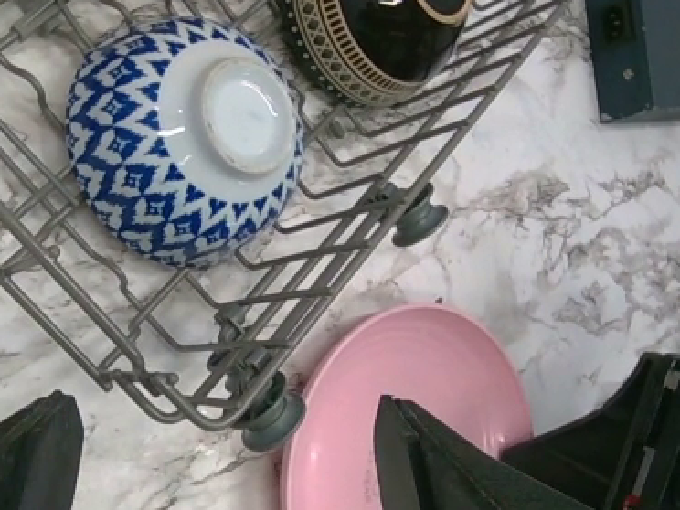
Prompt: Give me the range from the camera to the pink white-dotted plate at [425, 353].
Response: 0.450 m

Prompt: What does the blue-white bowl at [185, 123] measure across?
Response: 0.097 m

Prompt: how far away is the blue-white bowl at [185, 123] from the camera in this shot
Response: 0.289 m

